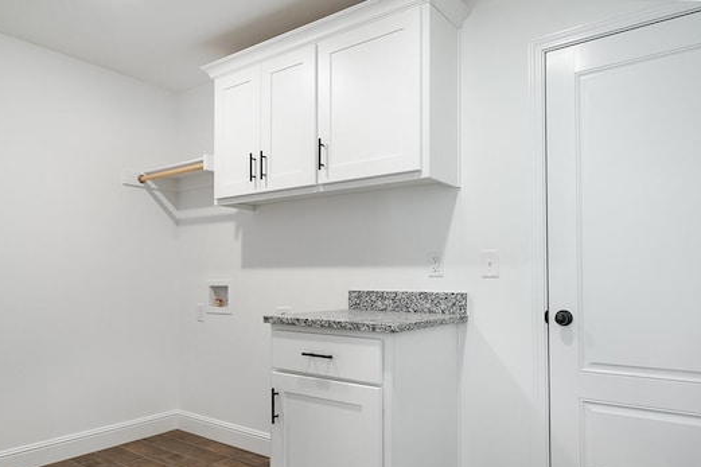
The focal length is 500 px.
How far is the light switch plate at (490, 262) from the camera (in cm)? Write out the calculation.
Edges: (490, 249), (490, 278)
True size ≈ 12.8 cm
Size in the image = 278 - 249 = 29 px
Depth = focal length · true size / size in the image = 500 · 12.8 / 29 = 220.7 cm
